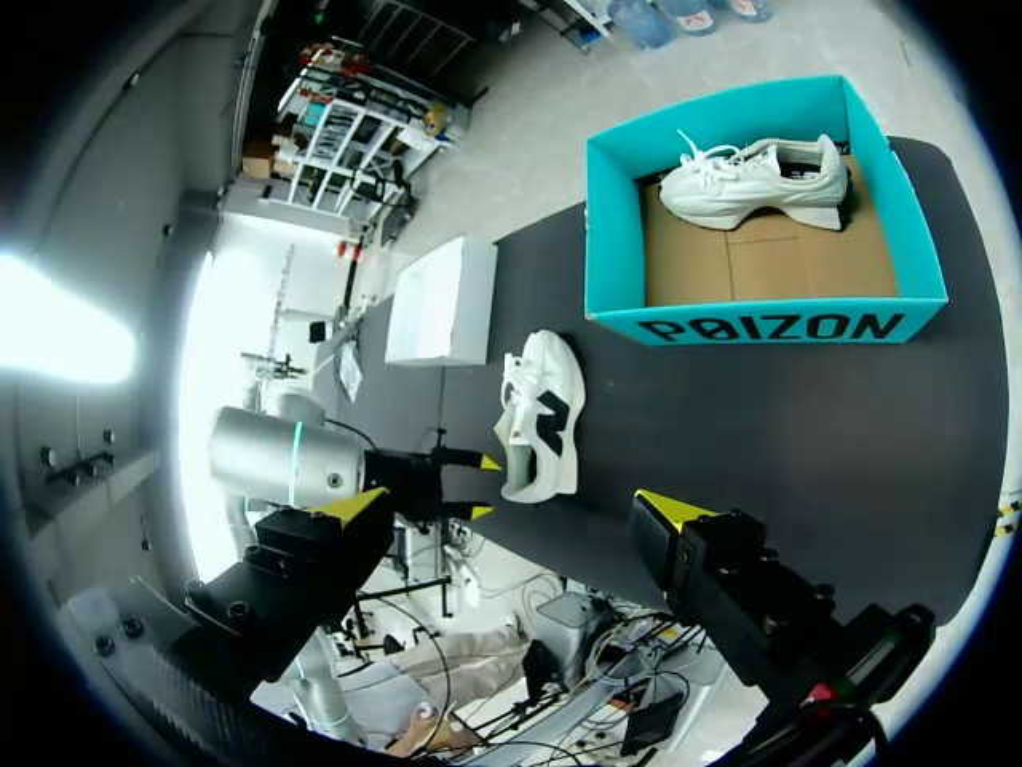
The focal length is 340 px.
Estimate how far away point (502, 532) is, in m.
0.670
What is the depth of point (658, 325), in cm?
35.6
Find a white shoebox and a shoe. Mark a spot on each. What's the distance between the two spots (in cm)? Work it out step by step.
White shoebox: at (441, 307), depth ≈ 92.6 cm
Shoe: at (545, 387), depth ≈ 54.0 cm
Gap across the image ≈ 33.1 cm
Depth gap = 92.6 − 54.0 = 38.6 cm
Distance = √(gap across the image² + depth gap²) = √(33.1² + 38.6²) = 50.8 cm
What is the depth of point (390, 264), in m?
3.567
